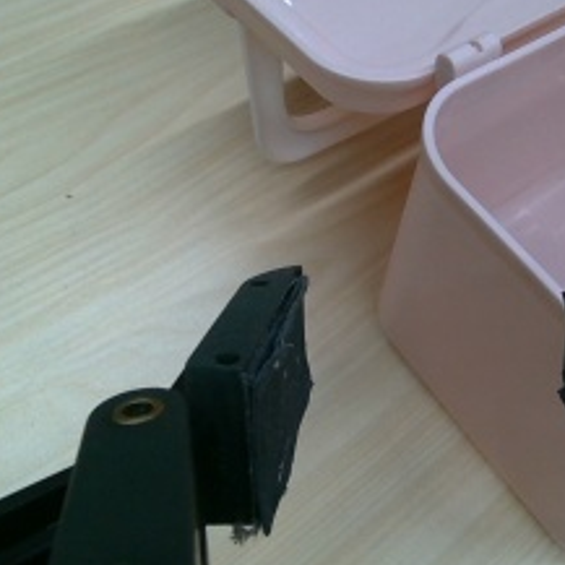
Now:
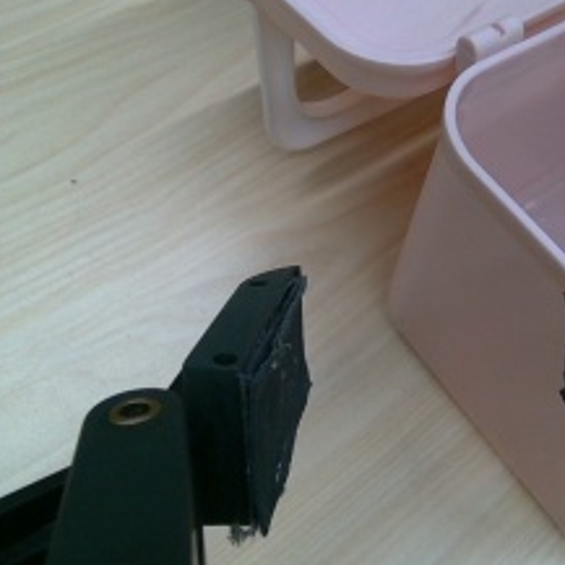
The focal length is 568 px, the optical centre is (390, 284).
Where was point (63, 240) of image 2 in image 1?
[59, 255]
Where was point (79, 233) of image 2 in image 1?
[74, 247]
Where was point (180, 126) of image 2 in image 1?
[174, 140]
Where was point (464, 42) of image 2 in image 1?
[442, 60]
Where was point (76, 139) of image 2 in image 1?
[71, 154]
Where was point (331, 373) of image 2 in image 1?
[323, 383]
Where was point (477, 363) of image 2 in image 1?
[464, 371]
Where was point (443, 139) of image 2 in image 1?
[423, 154]
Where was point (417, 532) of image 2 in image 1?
[409, 539]
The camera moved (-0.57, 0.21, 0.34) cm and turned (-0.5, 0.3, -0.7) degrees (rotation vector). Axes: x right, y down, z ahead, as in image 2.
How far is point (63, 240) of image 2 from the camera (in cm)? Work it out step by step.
Match in image 1: (59, 255)
Lens distortion: small
Without the rotation = (59, 255) rotated by (0.5, -0.3, 0.7) degrees = (55, 246)
Parallax in x = 55 − 63 = -8 px, too small to triangulate
Depth by eye ≈ 24.7 cm
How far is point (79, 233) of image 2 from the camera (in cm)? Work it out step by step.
Match in image 1: (74, 247)
Lens distortion: small
Without the rotation = (74, 247) rotated by (0.5, -0.3, 0.7) degrees = (70, 238)
Parallax in x = 70 − 79 = -9 px, too small to triangulate
Depth by eye ≈ 25.0 cm
